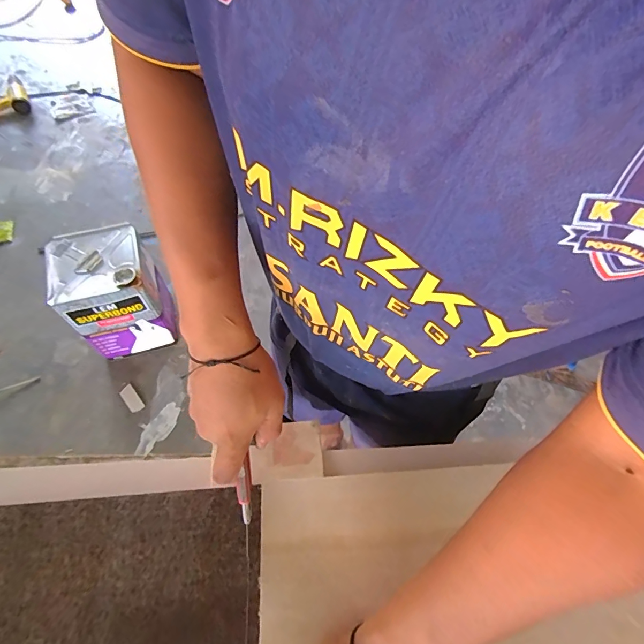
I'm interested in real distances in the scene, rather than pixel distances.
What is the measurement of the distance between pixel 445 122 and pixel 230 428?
0.876ft

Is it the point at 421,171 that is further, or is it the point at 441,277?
the point at 441,277

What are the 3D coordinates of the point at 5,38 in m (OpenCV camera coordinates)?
(-1.574, -1.418, 2.110)

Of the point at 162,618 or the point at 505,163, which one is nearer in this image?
the point at 505,163

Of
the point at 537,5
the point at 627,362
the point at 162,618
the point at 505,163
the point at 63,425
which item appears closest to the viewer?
the point at 537,5

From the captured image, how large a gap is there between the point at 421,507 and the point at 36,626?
340mm

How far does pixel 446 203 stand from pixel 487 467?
12.41 inches

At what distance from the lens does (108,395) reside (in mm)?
1296

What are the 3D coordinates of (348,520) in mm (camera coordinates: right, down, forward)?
(25, 184, 368)

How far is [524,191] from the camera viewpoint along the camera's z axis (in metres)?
0.146

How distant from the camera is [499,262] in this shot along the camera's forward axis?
174 mm

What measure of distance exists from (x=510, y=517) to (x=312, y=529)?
0.192 m

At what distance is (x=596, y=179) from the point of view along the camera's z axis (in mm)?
129

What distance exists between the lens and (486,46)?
0.131 meters

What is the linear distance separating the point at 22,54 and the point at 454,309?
2686mm

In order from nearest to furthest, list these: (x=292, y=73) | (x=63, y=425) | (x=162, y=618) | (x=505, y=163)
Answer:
(x=505, y=163) < (x=292, y=73) < (x=162, y=618) < (x=63, y=425)

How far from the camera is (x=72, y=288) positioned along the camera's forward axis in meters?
1.070

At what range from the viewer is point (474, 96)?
13.9cm

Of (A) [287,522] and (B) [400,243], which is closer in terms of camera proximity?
(B) [400,243]

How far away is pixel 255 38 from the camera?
0.549ft

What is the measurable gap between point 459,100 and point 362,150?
0.050m

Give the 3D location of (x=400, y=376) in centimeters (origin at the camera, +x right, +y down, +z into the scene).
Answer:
(6.6, 4.5, 32.7)

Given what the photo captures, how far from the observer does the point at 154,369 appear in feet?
4.303
